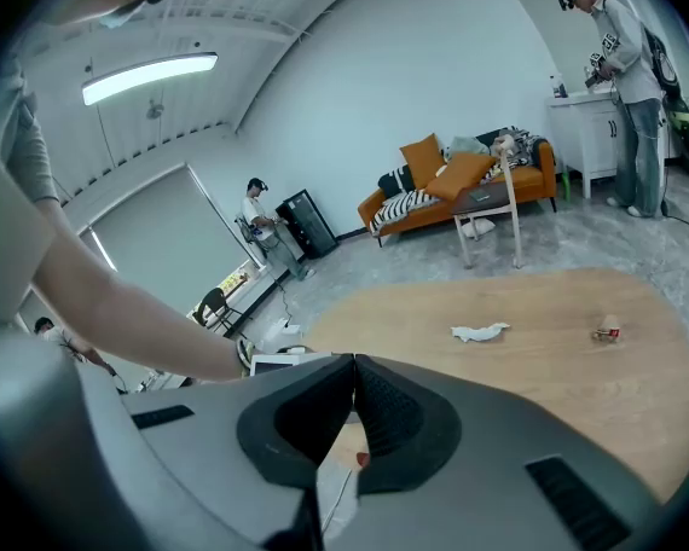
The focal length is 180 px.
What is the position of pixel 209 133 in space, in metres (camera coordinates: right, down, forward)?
(-2.296, -2.332, 2.168)

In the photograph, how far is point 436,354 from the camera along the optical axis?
0.342 meters

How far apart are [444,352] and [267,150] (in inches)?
134.22

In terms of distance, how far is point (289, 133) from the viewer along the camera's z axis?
84.25 inches

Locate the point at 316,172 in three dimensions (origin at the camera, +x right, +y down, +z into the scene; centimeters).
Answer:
(-42.2, -148.4, 238.7)

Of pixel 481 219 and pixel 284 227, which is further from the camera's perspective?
pixel 284 227

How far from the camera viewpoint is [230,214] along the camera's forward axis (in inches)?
101.16

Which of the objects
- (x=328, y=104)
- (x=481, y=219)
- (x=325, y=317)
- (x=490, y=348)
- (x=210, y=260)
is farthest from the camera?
(x=210, y=260)

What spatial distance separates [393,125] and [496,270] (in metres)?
1.750

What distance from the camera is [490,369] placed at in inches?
9.97

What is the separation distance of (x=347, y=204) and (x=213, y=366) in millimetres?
2608

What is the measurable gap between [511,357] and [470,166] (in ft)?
4.705

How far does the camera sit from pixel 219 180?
94.84 inches

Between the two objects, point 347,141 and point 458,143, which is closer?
point 458,143

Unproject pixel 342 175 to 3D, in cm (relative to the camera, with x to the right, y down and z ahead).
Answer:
(-3.4, -133.8, 224.6)

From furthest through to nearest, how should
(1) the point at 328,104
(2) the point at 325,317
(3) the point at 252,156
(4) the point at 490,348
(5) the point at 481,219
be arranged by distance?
(3) the point at 252,156
(1) the point at 328,104
(5) the point at 481,219
(2) the point at 325,317
(4) the point at 490,348

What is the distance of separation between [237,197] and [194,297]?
66.82 inches

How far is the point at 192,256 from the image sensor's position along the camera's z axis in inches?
88.46

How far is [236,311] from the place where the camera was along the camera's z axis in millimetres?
2316

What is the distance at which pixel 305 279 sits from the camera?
2.552 m

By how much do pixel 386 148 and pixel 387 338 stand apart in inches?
82.38

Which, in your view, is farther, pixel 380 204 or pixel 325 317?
pixel 380 204

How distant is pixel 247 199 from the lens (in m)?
2.058
